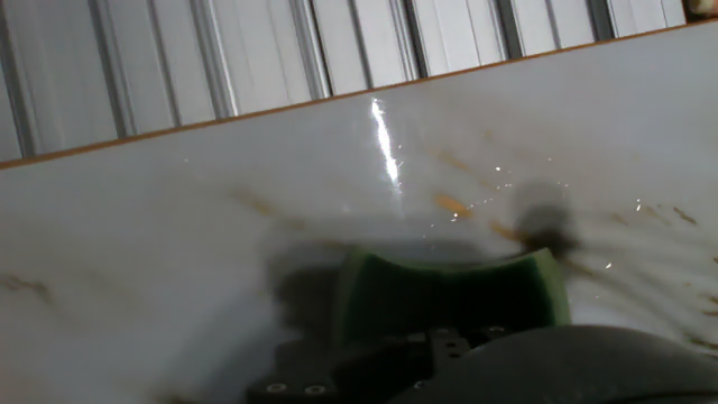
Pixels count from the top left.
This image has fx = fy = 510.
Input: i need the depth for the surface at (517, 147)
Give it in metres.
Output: 0.237 m
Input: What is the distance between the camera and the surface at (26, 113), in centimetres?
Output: 23.1 cm
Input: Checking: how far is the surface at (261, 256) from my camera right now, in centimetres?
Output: 23.3 cm
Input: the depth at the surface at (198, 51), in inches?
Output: 9.2 in
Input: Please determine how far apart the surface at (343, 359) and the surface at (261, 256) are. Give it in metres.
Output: 0.122 m
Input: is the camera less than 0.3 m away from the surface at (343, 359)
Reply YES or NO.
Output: YES
